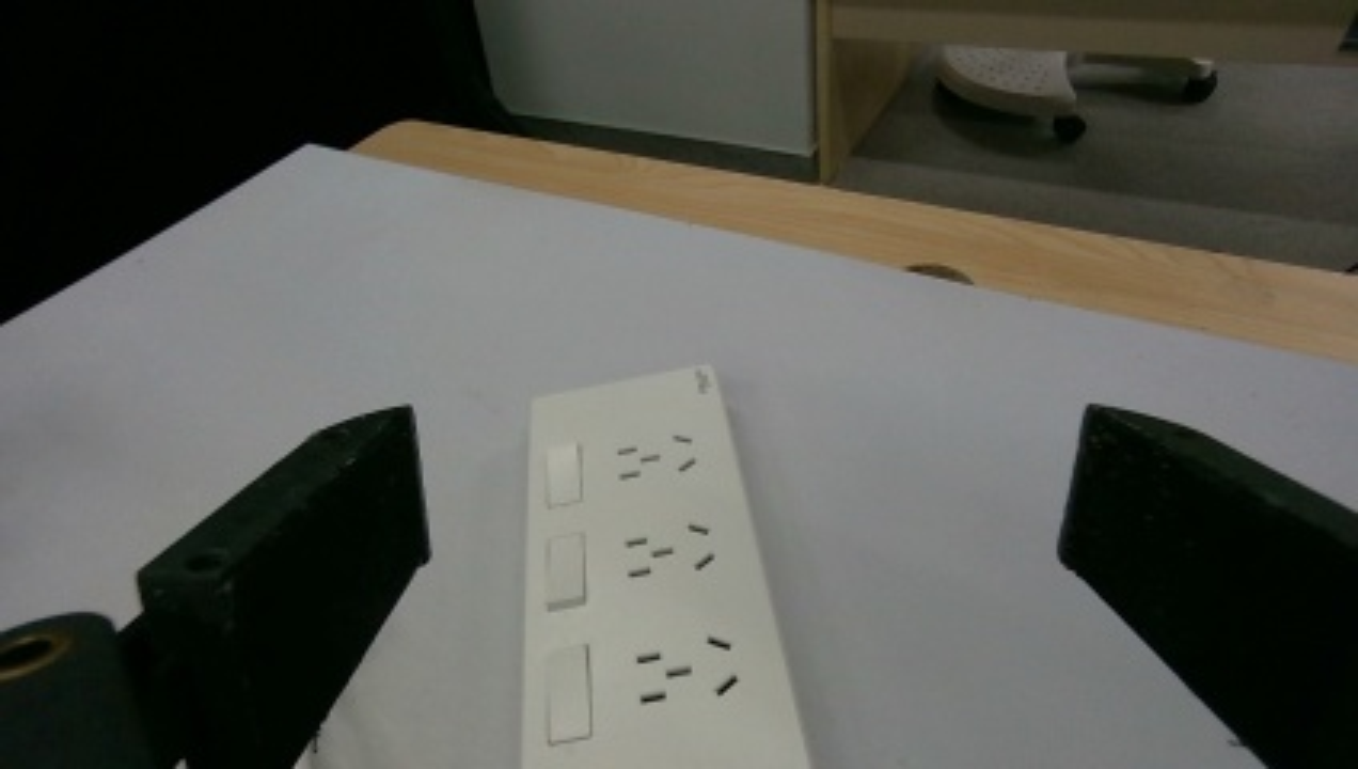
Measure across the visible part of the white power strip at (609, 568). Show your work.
Real span ≈ 8.4 cm
Endpoints: (526, 568), (760, 568)
Span in the image = 760 - 526 = 234 px
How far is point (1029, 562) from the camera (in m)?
0.253
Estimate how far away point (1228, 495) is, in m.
0.070
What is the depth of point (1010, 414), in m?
0.301
